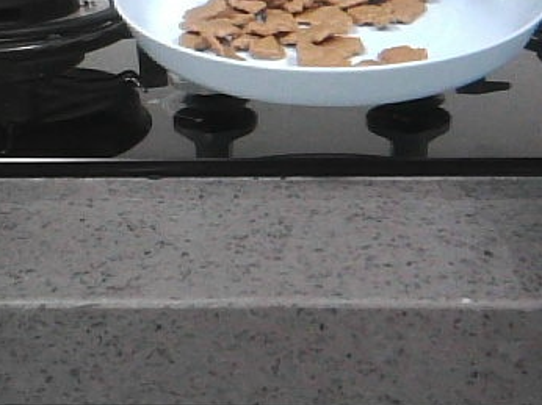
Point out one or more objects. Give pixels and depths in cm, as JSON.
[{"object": "brown meat pieces", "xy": [304, 10], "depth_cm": 32.8}]
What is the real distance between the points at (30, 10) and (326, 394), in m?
0.35
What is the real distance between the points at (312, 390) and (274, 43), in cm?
13.4
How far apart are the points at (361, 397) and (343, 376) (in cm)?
1.0
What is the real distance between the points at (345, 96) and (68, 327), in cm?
11.7
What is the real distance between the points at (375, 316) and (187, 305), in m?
0.06
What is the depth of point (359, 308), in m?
0.23
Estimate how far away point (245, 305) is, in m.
0.23
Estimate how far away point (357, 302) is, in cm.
23.2
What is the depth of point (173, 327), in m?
0.24
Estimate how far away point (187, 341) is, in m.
0.24
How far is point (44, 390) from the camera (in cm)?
24.7
